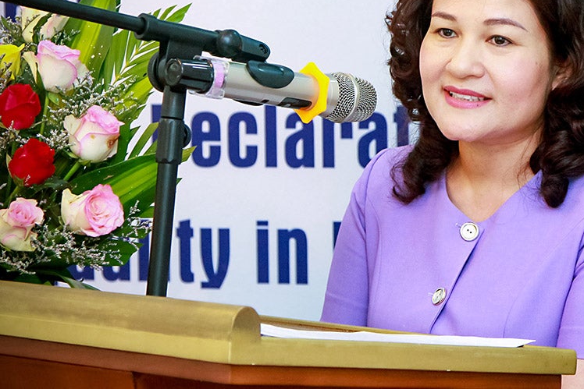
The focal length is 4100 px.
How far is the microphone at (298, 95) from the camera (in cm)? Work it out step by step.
Edges: (184, 84), (376, 94)
Actual span across the line of sight ≈ 16.6 cm
Span in pixels = sqrt((376 - 184)^2 + (94 - 84)^2) = 192 px
Distance = focal length * actual span / span in pixels = 4100 * 16.6 / 192 = 354.5 cm
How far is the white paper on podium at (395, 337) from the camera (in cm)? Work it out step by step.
Edges: (259, 330), (524, 346)
Actual span across the line of sight ≈ 21.9 cm
Span in pixels = sqrt((524 - 259)^2 + (346 - 330)^2) = 265 px
Distance = focal length * actual span / span in pixels = 4100 * 21.9 / 265 = 338.8 cm
